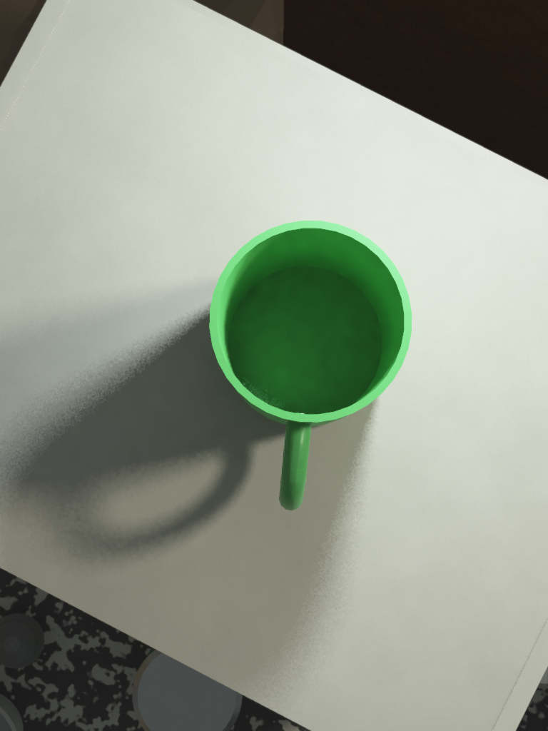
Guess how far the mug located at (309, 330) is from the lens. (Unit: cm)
about 61.8 cm
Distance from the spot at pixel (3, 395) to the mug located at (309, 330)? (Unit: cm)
about 14.8 cm
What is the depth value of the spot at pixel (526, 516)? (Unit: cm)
about 61.6 cm
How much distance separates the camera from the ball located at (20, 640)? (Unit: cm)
about 95.0 cm
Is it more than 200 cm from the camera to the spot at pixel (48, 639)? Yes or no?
no
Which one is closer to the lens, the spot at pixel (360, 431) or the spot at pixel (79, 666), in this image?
the spot at pixel (360, 431)
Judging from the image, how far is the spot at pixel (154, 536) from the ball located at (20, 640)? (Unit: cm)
about 37.7 cm
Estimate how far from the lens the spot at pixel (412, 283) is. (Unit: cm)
about 62.3 cm
